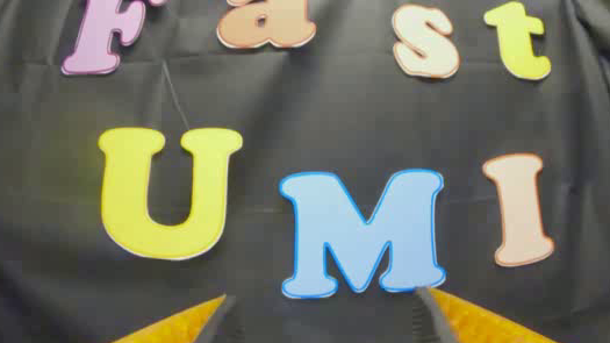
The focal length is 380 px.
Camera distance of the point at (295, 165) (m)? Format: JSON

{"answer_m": 0.818}

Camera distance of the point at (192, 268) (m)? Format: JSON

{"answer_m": 0.759}

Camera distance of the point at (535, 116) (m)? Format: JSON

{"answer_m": 0.860}

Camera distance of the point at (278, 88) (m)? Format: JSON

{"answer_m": 0.846}

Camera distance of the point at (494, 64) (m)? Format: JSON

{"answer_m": 0.884}

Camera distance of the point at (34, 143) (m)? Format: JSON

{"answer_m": 0.764}

